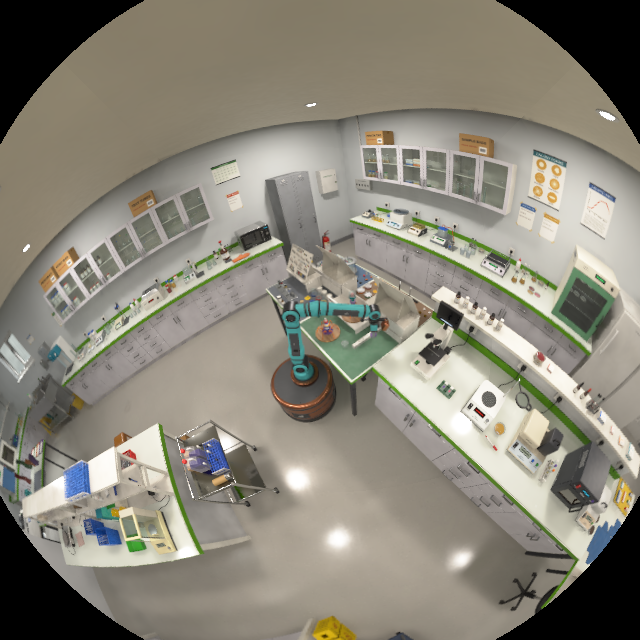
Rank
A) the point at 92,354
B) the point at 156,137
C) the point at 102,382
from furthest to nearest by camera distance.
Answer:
the point at 102,382 → the point at 92,354 → the point at 156,137

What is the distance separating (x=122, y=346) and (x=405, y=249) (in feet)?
15.15

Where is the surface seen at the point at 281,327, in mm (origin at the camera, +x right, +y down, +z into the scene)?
(-553, 108, 3125)

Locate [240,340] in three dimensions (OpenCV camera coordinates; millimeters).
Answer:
(-1163, 300, 3067)

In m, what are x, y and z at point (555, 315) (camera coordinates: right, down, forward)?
(2.474, -0.047, 1.351)

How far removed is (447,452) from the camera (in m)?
1.20

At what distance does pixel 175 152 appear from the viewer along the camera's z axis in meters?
1.94

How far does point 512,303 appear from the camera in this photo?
1.81 m

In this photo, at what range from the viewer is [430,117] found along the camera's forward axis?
5.870 ft

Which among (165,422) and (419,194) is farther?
(419,194)

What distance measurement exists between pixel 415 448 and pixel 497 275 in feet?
6.93

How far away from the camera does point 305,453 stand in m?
1.85

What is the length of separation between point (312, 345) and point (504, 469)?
243.6 centimetres

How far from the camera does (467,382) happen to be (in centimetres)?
123.3

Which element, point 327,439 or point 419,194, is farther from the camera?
point 419,194

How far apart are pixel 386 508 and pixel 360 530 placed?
0.988 ft

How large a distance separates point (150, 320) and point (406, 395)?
11.164ft

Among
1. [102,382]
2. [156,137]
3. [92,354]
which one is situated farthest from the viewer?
[102,382]

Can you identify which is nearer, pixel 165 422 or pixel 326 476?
pixel 326 476

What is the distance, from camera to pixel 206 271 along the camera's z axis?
3034 mm

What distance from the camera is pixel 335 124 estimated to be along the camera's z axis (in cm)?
304.7

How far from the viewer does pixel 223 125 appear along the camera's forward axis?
162.7 cm

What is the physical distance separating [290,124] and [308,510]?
5.21m
